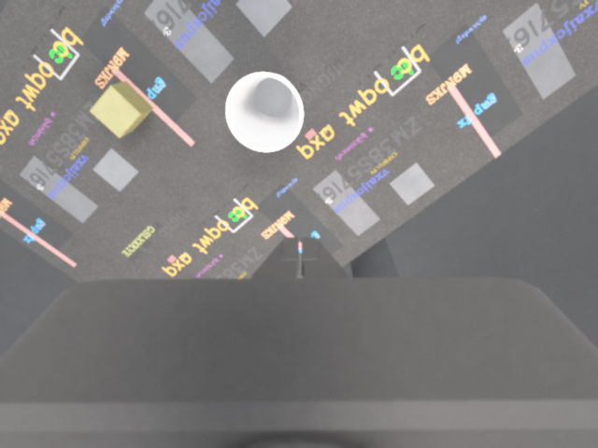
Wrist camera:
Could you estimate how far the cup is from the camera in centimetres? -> 46.1
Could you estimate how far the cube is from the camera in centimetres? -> 42.5
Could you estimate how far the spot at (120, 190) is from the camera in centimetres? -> 51.9
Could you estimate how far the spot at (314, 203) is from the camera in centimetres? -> 52.3
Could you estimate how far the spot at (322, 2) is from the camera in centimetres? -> 40.9
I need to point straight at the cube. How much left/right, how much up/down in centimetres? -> 20.6 left, 0.4 up
